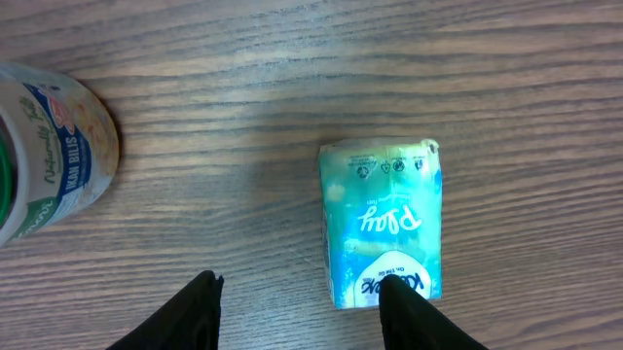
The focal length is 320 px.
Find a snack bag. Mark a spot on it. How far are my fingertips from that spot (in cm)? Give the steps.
Where the fingertips would meet: at (307, 289), depth ≈ 9.5 cm
Snack bag: at (380, 171), depth ≈ 12.9 cm
Ahead = object depth - fingertip depth = 12.9 - 9.5 = 3.4 cm
Right of the fingertips ≈ 2.9 cm
Down from the fingertips ≈ -3.6 cm
Total distance = √(ahead² + right² + down²) = √(3.4² + 2.9² + (-3.6)²) = 5.7 cm
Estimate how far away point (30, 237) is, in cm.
15.6
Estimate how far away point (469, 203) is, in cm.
16.4
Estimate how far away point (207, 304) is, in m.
0.086
